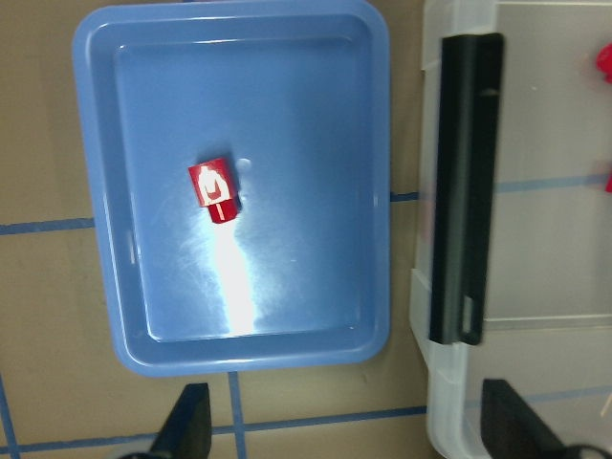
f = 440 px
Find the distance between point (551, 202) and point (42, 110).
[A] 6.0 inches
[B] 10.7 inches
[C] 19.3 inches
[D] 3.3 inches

[C]

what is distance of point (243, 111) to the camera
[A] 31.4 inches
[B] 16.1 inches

[B]

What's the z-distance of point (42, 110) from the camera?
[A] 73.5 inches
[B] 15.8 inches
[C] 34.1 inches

[B]

